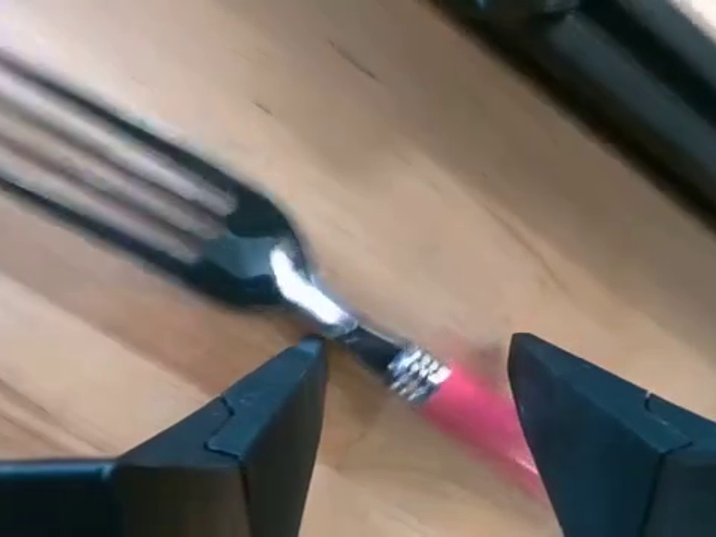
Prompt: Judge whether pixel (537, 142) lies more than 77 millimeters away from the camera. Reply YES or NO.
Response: YES.

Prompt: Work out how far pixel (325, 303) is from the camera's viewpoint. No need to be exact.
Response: Approx. 108 millimeters.

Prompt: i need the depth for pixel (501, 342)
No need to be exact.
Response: Approx. 116 millimeters.

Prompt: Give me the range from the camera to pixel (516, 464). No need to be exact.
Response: Approx. 119 millimeters.

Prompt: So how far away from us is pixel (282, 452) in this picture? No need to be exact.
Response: Approx. 74 millimeters.

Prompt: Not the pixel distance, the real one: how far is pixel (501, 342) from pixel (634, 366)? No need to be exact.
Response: Approx. 36 millimeters.

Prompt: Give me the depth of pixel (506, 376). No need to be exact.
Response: Approx. 118 millimeters.

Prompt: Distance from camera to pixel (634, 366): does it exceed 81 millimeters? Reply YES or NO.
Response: YES.

